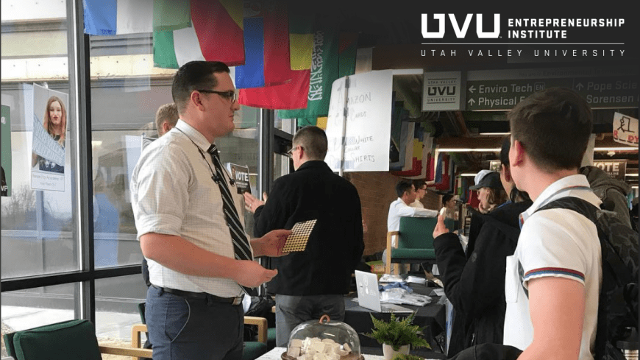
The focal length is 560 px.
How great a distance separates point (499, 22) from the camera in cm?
595

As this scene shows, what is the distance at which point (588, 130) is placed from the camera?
1211 millimetres

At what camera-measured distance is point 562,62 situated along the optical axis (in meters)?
6.90

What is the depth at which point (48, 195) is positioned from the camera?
327cm

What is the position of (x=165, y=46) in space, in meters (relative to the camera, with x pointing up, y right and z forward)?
(0.85, -0.99, 3.54)

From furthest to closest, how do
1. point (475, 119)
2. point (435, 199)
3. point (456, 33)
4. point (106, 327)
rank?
point (435, 199) → point (475, 119) → point (456, 33) → point (106, 327)

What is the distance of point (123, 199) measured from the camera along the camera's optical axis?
402 cm

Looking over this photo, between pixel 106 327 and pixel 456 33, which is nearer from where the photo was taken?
pixel 106 327

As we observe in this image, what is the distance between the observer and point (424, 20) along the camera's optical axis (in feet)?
19.9

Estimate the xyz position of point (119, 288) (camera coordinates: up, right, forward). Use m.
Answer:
(-0.78, -1.45, 4.02)

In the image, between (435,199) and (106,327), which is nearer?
(106,327)

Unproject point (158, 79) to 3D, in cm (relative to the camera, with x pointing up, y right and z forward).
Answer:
(81, -130, 448)

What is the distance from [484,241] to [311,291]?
1640mm

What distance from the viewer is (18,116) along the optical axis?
3.02 m

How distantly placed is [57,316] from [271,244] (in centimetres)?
176

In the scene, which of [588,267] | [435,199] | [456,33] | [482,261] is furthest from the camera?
[435,199]

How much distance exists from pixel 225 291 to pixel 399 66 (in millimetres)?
5314

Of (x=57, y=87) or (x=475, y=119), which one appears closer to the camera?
(x=57, y=87)

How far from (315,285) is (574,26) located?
15.2ft

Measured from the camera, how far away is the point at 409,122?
27.1ft

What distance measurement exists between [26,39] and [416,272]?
16.6ft

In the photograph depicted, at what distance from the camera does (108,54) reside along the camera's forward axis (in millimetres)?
3850

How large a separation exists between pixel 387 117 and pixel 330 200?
6.88 ft
